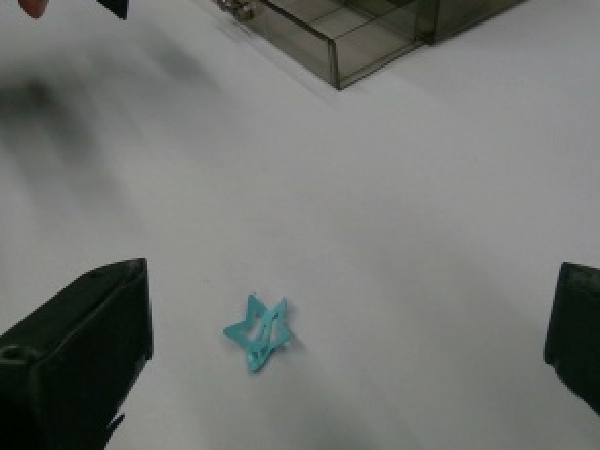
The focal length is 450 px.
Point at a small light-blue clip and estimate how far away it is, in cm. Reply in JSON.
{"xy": [259, 344], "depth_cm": 16.6}
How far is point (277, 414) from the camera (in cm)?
15.2
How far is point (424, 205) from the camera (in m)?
0.203
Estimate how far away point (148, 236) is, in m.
0.211
